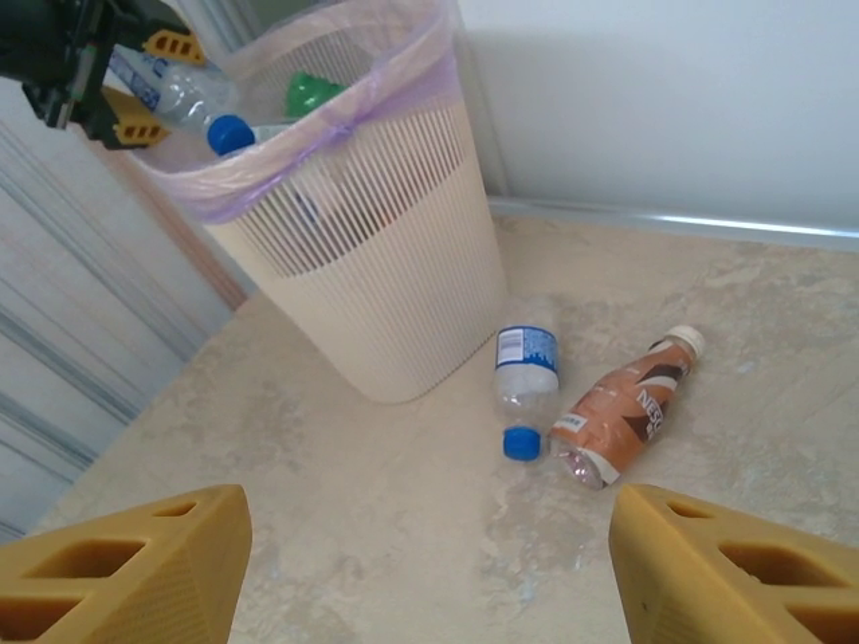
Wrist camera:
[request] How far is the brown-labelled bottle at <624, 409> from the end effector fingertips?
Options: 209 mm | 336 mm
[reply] 336 mm
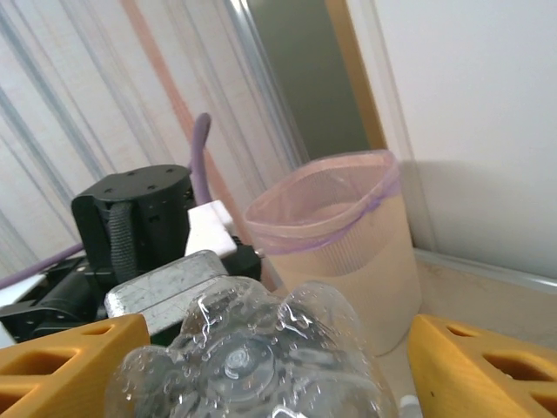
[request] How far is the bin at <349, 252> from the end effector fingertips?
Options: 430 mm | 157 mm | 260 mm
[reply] 430 mm
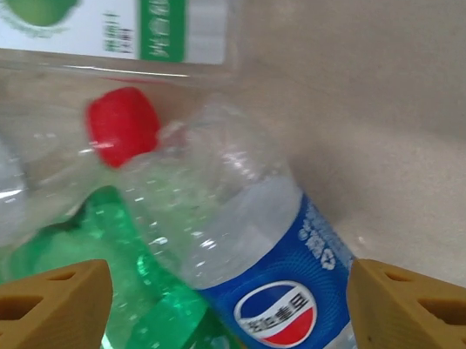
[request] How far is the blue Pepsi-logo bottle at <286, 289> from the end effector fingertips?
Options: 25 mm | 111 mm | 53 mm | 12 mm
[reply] 25 mm
